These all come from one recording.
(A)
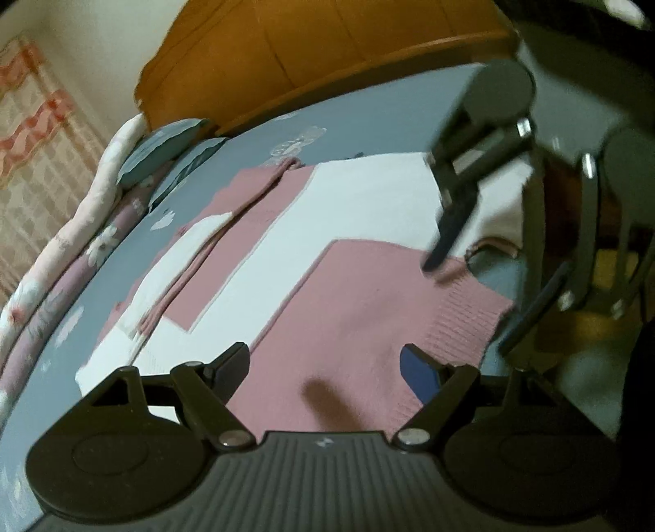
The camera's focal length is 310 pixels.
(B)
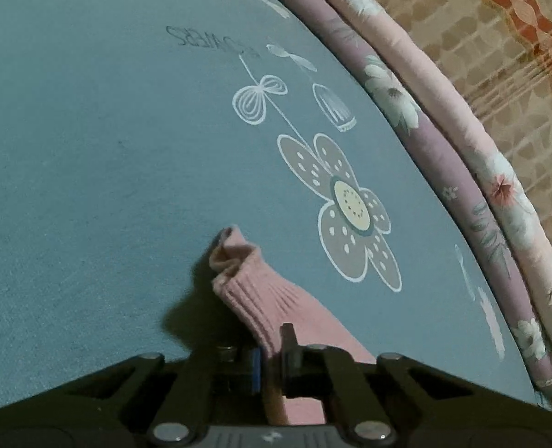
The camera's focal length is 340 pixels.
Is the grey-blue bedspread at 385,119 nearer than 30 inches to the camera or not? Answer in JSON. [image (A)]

{"answer": true}

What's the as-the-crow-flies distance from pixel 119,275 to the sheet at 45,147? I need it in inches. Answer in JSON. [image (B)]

{"answer_in": 2.5}

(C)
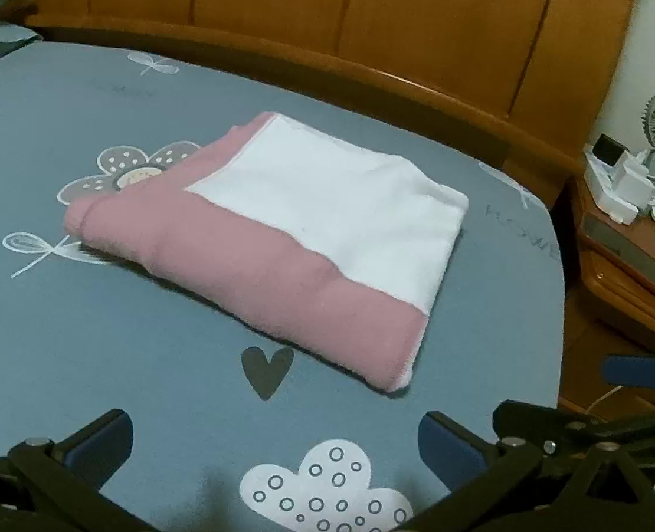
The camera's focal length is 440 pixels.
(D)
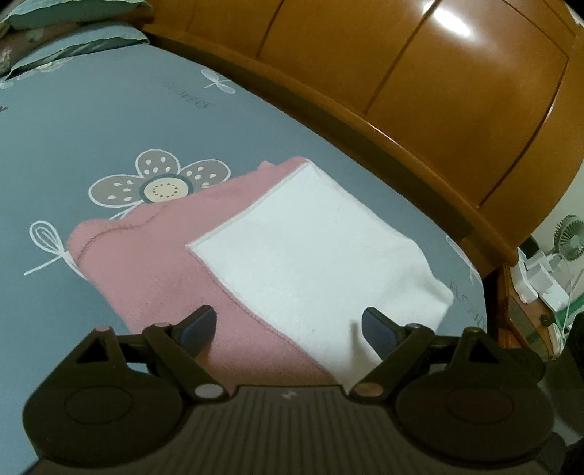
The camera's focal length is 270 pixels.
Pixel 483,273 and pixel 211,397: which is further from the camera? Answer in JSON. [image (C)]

{"answer": "pixel 483,273"}

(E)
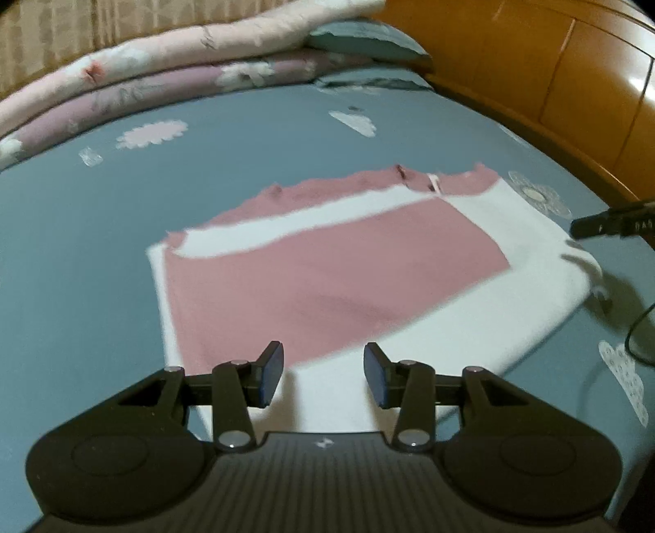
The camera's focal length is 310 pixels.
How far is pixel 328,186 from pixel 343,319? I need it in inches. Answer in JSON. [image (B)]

{"answer_in": 4.9}

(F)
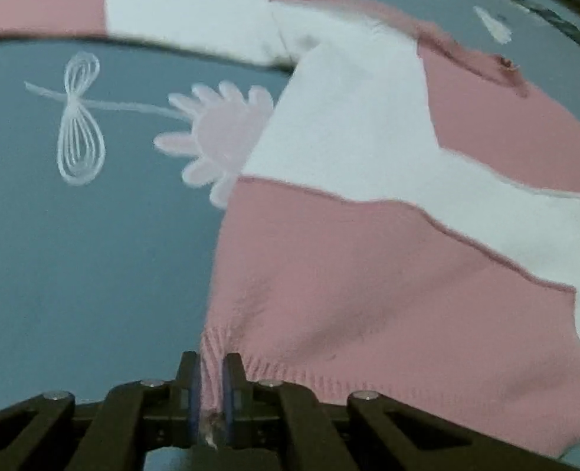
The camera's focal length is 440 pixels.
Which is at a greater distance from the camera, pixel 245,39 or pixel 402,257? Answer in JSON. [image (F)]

{"answer": "pixel 245,39"}

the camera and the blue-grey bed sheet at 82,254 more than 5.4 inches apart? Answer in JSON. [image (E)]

{"answer": true}

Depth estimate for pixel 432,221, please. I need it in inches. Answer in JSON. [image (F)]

{"answer_in": 12.3}

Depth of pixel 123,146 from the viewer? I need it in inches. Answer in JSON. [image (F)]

{"answer_in": 11.4}

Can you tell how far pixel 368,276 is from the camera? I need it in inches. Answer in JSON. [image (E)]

{"answer_in": 10.0}

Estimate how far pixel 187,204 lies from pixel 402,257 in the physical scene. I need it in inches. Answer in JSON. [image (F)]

{"answer_in": 5.6}

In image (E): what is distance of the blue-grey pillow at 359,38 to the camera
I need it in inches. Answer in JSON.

{"answer_in": 27.3}

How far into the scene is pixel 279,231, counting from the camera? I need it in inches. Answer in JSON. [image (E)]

{"answer_in": 11.1}

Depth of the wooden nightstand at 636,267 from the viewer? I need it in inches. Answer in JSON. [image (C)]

{"answer_in": 17.1}

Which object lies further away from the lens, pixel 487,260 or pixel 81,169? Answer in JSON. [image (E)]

{"answer": "pixel 81,169"}

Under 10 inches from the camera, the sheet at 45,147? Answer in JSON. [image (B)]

{"answer": true}

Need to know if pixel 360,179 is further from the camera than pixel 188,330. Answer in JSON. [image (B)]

{"answer": true}

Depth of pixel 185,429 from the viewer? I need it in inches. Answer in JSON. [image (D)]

{"answer_in": 1.8}

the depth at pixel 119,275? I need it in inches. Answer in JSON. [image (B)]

{"answer_in": 4.6}

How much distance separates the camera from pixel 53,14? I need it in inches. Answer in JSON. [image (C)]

{"answer_in": 27.3}

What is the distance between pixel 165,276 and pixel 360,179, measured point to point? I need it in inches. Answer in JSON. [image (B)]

{"answer_in": 10.8}

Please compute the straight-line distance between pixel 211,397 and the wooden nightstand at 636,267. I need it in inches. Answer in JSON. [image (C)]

{"answer_in": 19.1}

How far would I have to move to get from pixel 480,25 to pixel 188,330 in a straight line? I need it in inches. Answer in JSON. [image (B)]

{"answer_in": 93.0}

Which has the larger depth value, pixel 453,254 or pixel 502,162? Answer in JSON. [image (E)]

{"answer": "pixel 502,162"}

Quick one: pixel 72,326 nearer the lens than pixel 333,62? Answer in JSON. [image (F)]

{"answer": true}

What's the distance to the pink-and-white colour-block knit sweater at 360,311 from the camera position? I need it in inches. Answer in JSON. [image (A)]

{"answer_in": 8.1}

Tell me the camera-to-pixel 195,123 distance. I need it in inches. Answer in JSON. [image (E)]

{"answer_in": 20.1}

